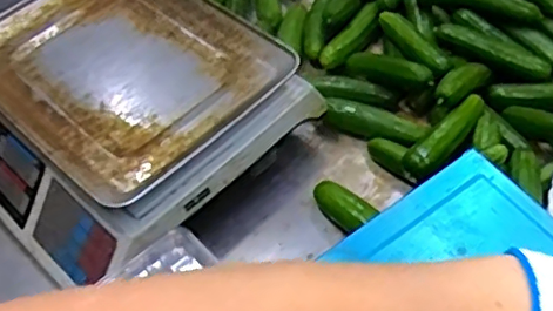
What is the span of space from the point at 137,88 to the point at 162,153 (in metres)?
0.101

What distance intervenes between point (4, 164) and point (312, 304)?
524 millimetres

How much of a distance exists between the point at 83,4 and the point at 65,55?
0.075 m

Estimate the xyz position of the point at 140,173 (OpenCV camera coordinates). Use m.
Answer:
(-0.123, 0.016, 0.619)

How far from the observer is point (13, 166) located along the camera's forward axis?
28.05 inches

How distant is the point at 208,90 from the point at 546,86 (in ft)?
1.202

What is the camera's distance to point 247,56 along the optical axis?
2.262 ft

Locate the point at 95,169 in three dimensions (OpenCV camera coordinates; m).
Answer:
(-0.164, 0.013, 0.623)

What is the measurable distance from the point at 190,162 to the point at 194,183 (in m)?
0.024

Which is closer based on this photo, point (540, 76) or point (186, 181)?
point (186, 181)

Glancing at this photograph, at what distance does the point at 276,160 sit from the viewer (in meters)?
0.736

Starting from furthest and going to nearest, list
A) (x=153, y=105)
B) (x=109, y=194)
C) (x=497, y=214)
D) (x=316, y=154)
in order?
(x=316, y=154) → (x=153, y=105) → (x=109, y=194) → (x=497, y=214)

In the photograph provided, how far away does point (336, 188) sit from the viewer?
0.669 meters

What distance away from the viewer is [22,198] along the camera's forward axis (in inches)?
27.12

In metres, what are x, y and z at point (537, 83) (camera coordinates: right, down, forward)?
(0.293, -0.080, 0.731)

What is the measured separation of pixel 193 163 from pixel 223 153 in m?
0.034

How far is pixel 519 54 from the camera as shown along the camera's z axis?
2.360 feet

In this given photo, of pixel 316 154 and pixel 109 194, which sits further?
pixel 316 154

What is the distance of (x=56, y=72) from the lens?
28.08 inches

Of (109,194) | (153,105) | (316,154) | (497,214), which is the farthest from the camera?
(316,154)

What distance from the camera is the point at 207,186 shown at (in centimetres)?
63.5

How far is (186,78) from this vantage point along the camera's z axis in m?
0.685

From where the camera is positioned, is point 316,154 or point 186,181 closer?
point 186,181
